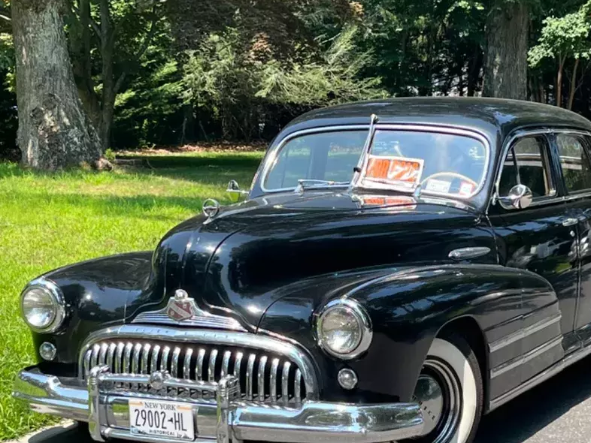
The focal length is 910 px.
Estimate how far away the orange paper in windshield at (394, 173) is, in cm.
500.4
